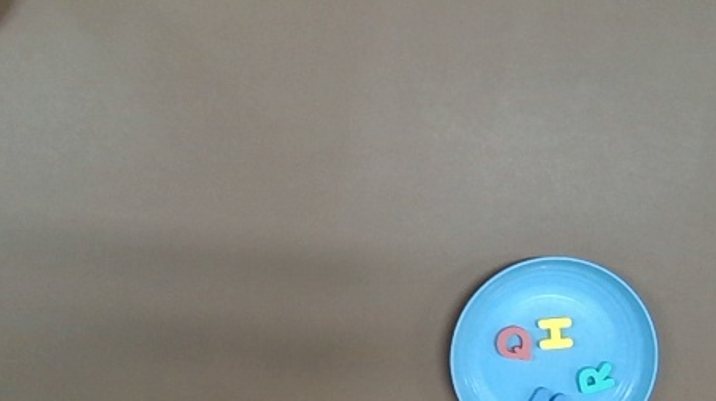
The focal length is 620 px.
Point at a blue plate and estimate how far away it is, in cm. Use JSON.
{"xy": [553, 349], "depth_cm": 60.1}
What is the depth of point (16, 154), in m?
0.60
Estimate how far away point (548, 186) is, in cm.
59.0
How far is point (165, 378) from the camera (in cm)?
62.3
